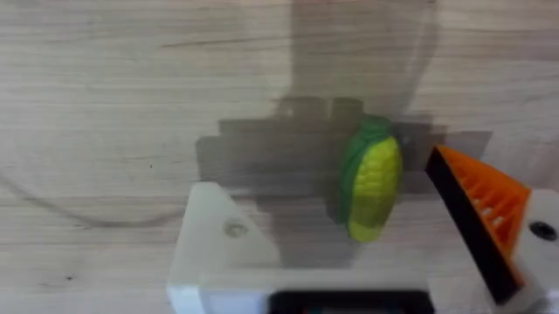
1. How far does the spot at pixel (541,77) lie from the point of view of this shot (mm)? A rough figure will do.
188 millimetres.
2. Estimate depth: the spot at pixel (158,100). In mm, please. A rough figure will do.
174 millimetres.
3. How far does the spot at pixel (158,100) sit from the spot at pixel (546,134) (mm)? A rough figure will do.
241 millimetres.
